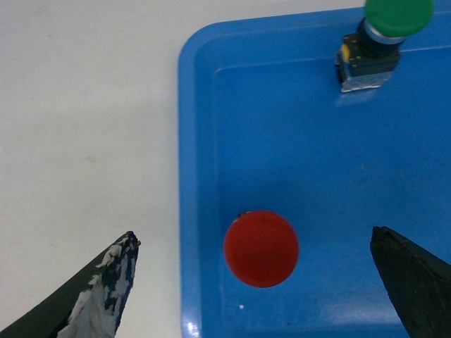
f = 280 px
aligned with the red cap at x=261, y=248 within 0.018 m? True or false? False.
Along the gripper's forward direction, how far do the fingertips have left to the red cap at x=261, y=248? Roughly 2.9 cm.
